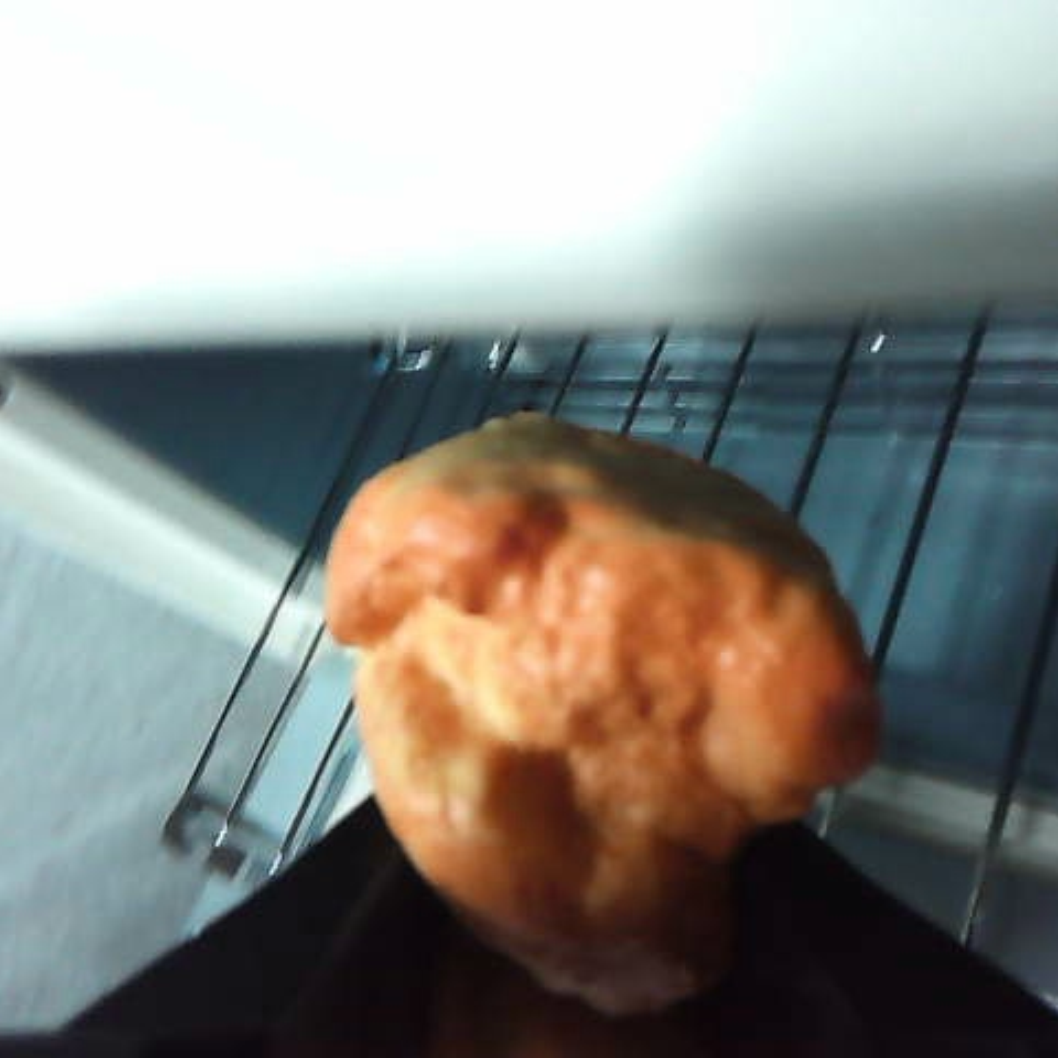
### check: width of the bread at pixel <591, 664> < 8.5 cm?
Yes

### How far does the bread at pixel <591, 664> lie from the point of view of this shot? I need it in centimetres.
7.8 cm

